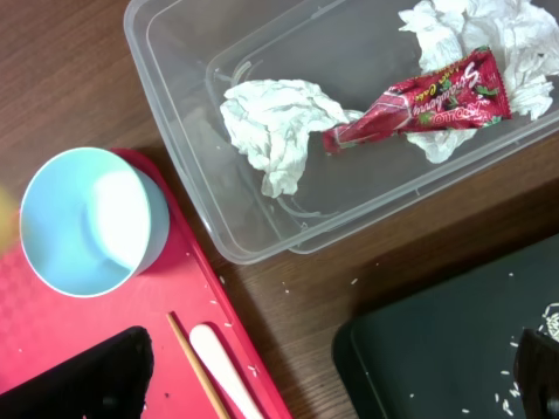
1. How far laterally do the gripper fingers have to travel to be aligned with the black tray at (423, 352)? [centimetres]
right: 7
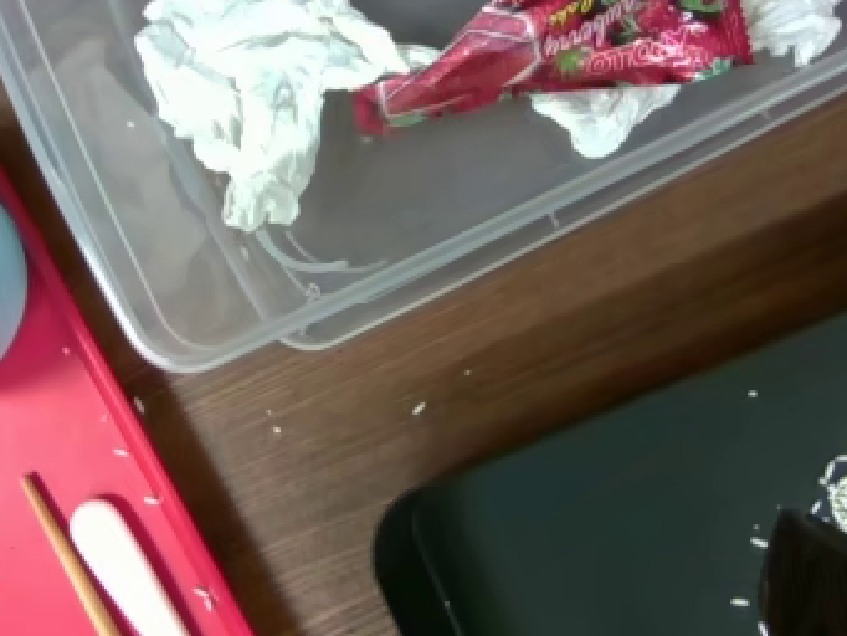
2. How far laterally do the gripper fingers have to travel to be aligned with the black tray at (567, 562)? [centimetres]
right: 7
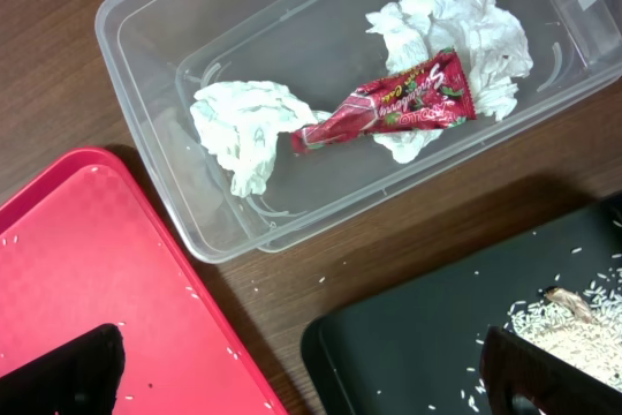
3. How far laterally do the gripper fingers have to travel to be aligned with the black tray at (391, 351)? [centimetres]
right: 7
